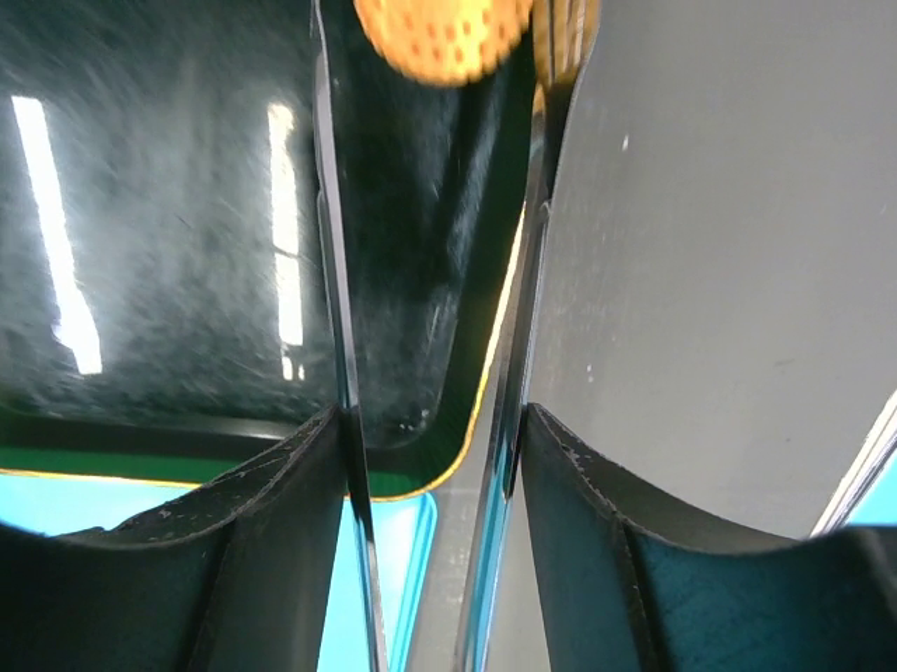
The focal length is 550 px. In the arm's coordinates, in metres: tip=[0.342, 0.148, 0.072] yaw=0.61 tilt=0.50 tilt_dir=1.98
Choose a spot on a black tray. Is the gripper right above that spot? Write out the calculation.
Black tray: pixel (168, 212)
Going straight down, the gripper lands at: (420, 341)
Gap right in the image ~ -0.078 m
Gap up in the image ~ 0.047 m
Image right, in the arm's axes = (cos(yaw), sin(yaw)) = (cos(0.61), sin(0.61)) = (0.820, 0.573)
Image up, in the arm's axes = (-sin(yaw), cos(yaw)) = (-0.573, 0.820)
Move = gap right * image right + gap up * image up = -0.078 * (0.820, 0.573) + 0.047 * (-0.573, 0.820) = (-0.091, -0.006) m
Goal = tip + move = (0.342, 0.148) + (-0.091, -0.006) = (0.251, 0.142) m
Distance to move = sqrt((-0.091)**2 + (-0.006)**2) = 0.091 m
Lined up (within 0.02 m)? 0.091 >= 0.02, so no
